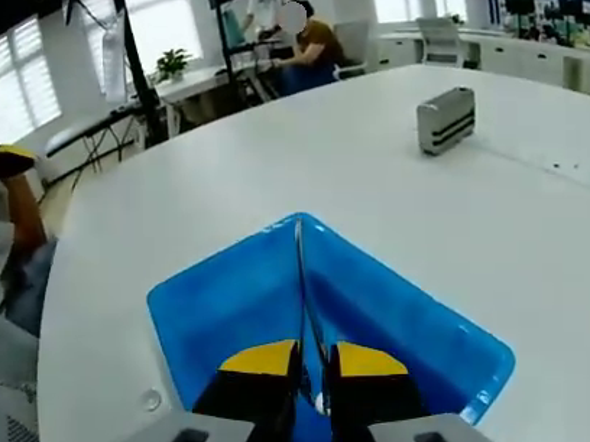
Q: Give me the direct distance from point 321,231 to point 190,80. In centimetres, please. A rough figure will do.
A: About 249 centimetres.
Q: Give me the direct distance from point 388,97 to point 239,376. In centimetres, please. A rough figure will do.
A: About 66 centimetres.
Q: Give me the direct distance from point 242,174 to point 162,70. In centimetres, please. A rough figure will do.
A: About 273 centimetres.
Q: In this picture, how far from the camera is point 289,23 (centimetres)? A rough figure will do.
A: Maybe 184 centimetres.
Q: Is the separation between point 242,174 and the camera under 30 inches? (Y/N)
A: Y
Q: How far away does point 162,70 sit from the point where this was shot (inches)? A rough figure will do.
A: 97 inches, roughly.
